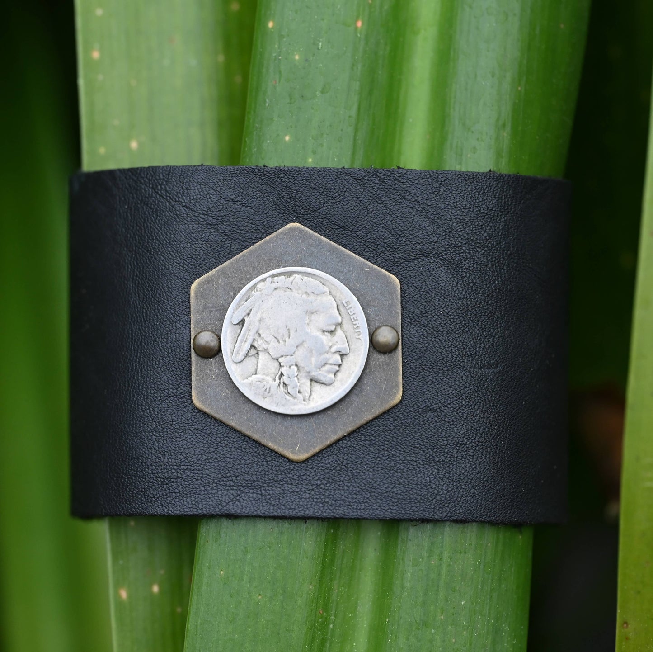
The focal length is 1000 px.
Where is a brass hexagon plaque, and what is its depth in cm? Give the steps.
Position in the image: (296, 342)
Edge pixels: (296, 224), (296, 459)
Span in pixels = 459 - 224 = 235 px
Real span ≈ 3.4 cm
Distance from the camera = focal length * real span / span in pixels = 1000 * 3.4 / 235 = 14.5 cm
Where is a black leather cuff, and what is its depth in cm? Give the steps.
Position in the image: (447, 342)
Edge pixels: (70, 334), (564, 354)
Span in pixels = sqrt((564 - 70)^2 + (354 - 334)^2) = 494 px
Real span ≈ 7.2 cm
Distance from the camera = focal length * real span / span in pixels = 1000 * 7.2 / 494 = 14.6 cm
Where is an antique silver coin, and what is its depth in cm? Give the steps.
Position in the image: (294, 340)
Edge pixels: (264, 407), (324, 274)
Span in pixels = sqrt((324 - 264)^2 + (407 - 274)^2) = 146 px
Real span ≈ 2.1 cm
Distance from the camera = focal length * real span / span in pixels = 1000 * 2.1 / 146 = 14.4 cm
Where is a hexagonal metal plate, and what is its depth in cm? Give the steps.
Position in the image: (363, 390)
Edge pixels: (294, 224), (298, 461)
Span in pixels = sqrt((298 - 294)^2 + (461 - 224)^2) = 237 px
Real span ≈ 3.4 cm
Distance from the camera = focal length * real span / span in pixels = 1000 * 3.4 / 237 = 14.3 cm
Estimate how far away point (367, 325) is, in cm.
14.5
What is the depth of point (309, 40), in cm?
14.9
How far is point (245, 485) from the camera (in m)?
0.145
